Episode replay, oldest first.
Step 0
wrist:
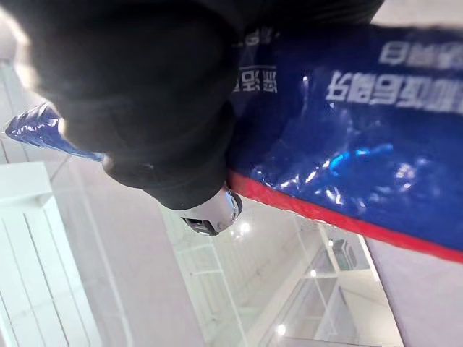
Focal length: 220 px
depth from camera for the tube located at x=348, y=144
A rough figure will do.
66 millimetres
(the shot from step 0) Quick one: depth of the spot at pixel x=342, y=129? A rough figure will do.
66 millimetres
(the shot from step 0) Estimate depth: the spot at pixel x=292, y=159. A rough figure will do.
77 millimetres
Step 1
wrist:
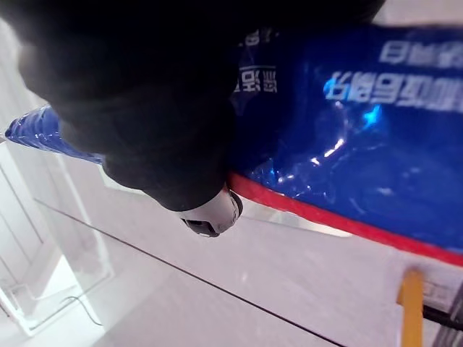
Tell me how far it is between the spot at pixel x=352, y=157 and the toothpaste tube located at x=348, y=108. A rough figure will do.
17 millimetres
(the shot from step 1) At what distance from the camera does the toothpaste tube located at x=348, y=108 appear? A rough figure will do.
70 millimetres
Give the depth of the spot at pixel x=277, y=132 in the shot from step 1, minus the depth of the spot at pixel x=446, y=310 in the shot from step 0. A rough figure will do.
-274 millimetres
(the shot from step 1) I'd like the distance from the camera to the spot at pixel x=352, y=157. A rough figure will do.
66 millimetres
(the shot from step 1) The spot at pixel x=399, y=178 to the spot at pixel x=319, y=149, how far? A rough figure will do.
23 millimetres
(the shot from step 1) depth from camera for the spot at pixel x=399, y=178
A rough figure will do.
61 millimetres
